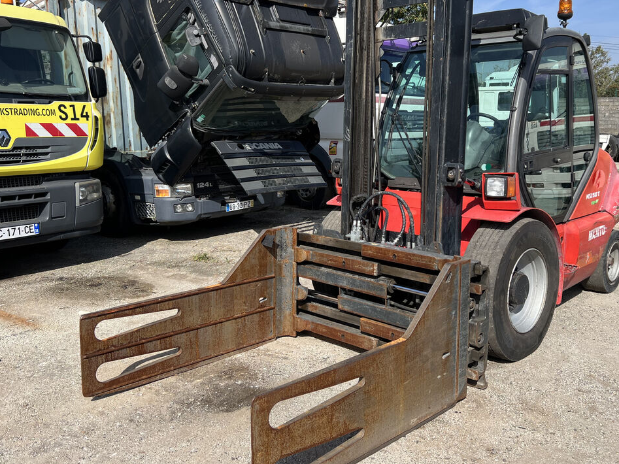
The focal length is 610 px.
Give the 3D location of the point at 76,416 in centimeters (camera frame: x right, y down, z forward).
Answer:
(-126, 100, 346)

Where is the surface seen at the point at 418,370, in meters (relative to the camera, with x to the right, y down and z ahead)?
(0.54, 0.68, 2.99)

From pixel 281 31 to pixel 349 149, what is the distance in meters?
3.30

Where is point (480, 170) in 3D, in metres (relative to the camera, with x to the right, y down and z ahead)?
(1.16, -0.41, 4.04)

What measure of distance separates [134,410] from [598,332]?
335cm

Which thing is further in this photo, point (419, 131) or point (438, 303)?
point (419, 131)

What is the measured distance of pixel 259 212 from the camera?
33.1 feet

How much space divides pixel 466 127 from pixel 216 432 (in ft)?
7.65

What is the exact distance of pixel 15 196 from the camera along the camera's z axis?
617cm

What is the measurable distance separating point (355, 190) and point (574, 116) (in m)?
1.88

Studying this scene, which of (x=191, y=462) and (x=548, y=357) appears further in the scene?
(x=548, y=357)

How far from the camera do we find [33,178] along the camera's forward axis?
632cm

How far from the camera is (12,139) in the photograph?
237 inches

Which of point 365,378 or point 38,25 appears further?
point 38,25

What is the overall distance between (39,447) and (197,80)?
4441 mm

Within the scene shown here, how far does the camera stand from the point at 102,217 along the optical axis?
23.2 feet

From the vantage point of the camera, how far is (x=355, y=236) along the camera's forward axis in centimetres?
393

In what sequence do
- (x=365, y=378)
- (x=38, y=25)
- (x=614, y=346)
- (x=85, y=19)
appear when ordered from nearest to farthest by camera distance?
(x=365, y=378)
(x=614, y=346)
(x=38, y=25)
(x=85, y=19)

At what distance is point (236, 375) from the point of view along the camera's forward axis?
386 centimetres

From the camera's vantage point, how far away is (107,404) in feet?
11.7

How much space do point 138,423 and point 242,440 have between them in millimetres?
615

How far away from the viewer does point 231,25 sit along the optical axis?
6.33 m

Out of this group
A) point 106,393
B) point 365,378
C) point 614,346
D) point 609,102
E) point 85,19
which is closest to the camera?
point 365,378
